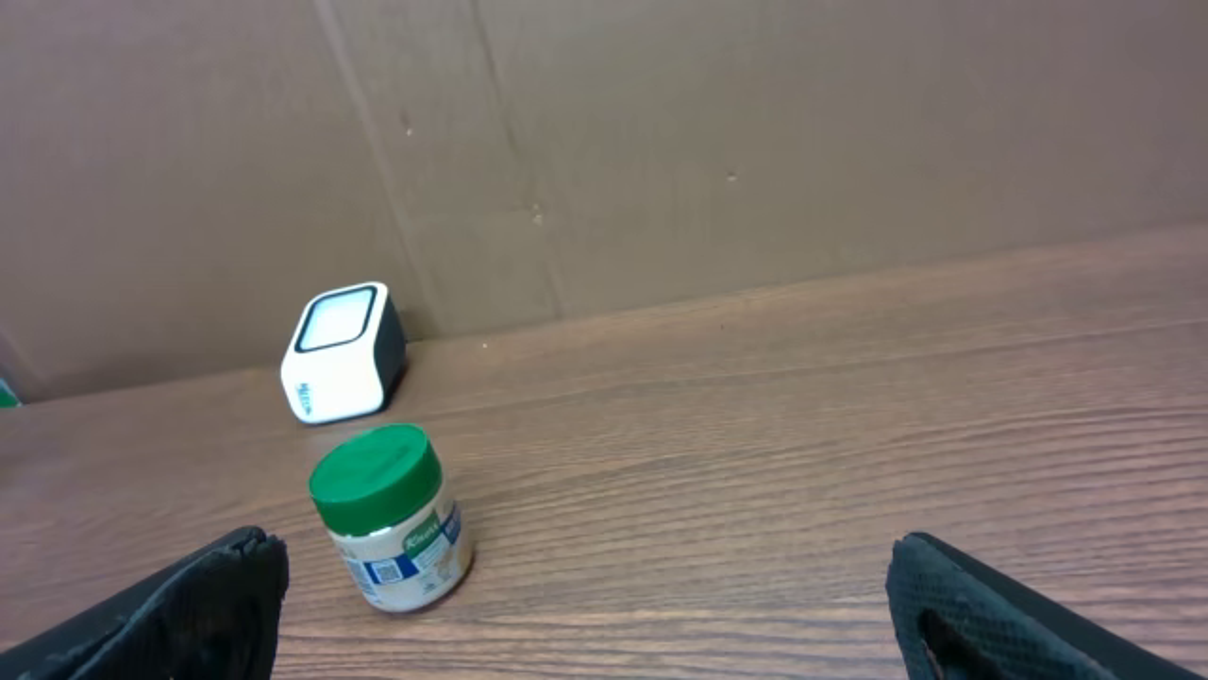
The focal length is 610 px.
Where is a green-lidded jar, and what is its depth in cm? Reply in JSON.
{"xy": [380, 490], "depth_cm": 30.2}
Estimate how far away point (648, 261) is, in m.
0.619
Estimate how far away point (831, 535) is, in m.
0.319
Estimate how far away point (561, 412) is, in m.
0.488
